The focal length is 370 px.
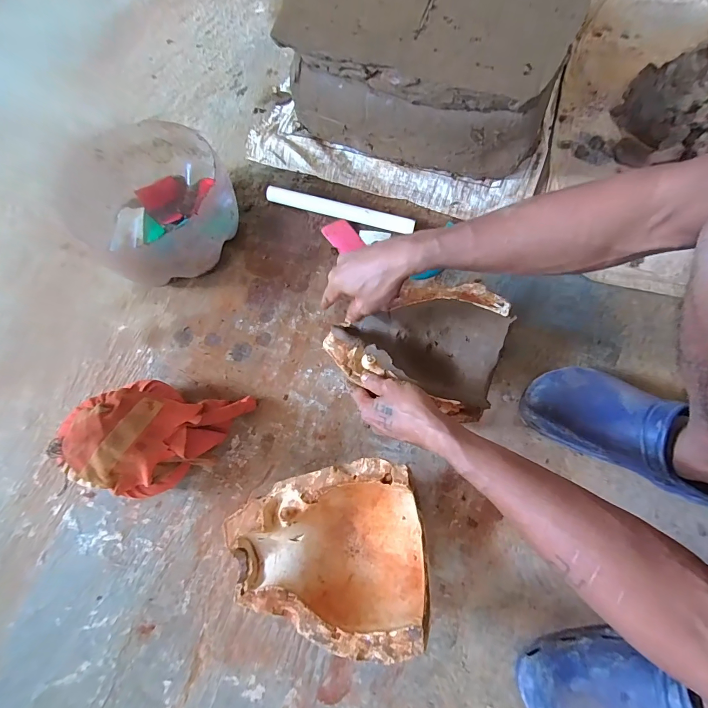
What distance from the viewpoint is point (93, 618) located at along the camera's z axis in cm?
46.5

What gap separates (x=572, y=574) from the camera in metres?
0.293

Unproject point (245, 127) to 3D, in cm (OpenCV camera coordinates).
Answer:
(-21.2, -44.1, 71.8)

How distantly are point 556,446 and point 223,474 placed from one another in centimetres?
46.5

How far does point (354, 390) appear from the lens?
0.474m

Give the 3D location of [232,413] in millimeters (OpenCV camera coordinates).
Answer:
(-169, 83, 512)

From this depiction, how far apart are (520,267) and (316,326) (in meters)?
0.312

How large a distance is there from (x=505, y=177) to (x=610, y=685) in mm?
693

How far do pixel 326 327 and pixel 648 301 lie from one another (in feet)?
1.627

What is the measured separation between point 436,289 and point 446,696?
1.614 feet

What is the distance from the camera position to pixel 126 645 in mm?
454

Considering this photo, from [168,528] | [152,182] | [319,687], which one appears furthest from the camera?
[152,182]

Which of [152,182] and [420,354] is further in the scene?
[152,182]

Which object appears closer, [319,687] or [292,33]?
[319,687]

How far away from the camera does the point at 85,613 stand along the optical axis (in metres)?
0.468

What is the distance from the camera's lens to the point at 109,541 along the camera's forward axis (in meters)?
0.493

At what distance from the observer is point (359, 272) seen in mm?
423

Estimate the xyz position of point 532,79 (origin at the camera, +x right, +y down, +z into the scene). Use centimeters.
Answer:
(23.9, -36.8, 49.4)

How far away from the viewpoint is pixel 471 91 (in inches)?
19.55

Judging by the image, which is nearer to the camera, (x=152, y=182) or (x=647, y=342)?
(x=647, y=342)

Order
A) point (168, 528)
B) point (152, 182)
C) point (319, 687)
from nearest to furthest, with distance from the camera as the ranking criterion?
point (319, 687), point (168, 528), point (152, 182)

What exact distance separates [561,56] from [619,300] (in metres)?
0.350

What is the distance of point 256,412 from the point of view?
0.543 m
